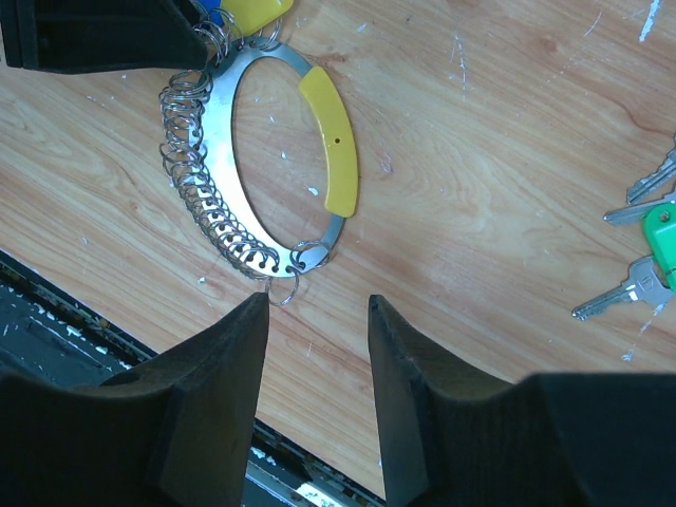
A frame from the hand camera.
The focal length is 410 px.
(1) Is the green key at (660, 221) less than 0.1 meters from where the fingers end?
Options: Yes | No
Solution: No
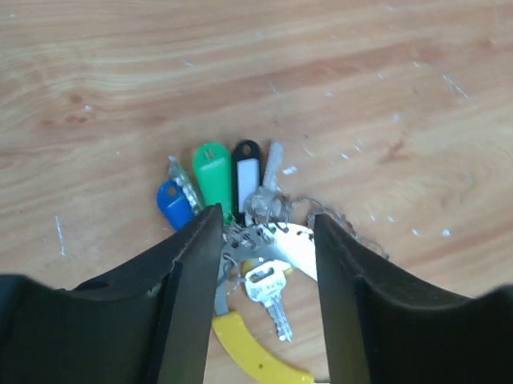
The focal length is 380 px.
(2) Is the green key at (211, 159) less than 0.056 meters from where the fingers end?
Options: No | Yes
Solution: No
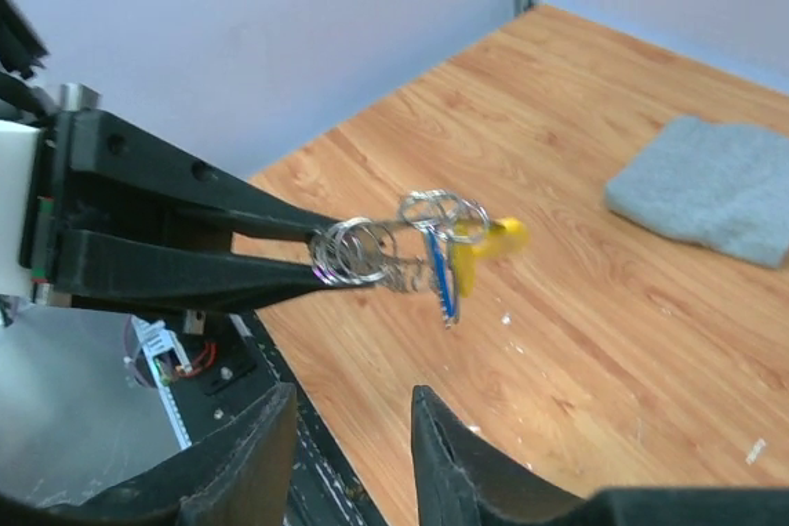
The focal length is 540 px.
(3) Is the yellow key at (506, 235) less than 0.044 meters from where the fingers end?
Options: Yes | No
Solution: No
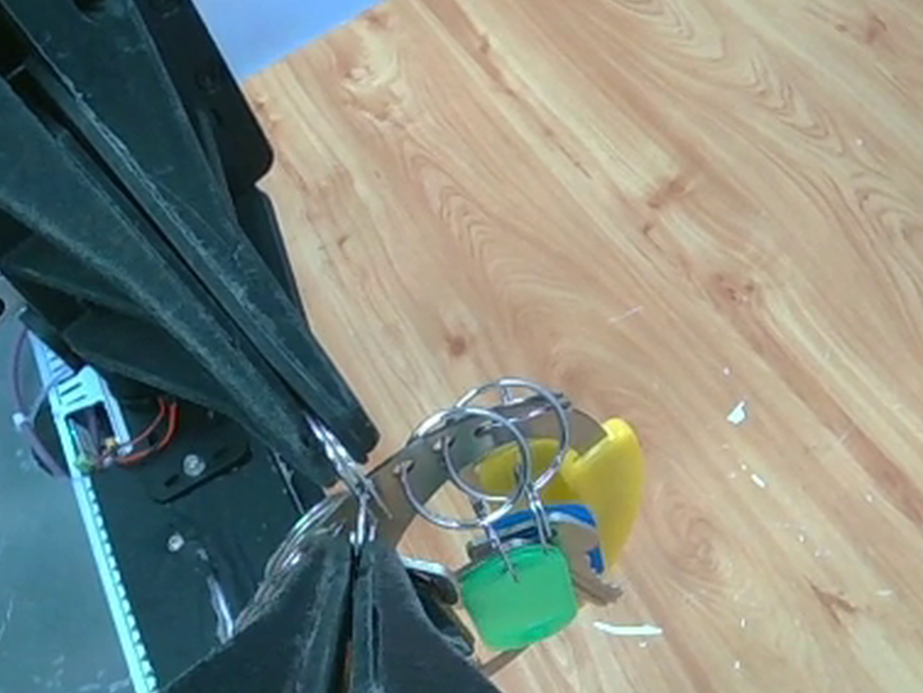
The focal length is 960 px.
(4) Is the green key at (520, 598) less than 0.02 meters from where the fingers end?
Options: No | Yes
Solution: No
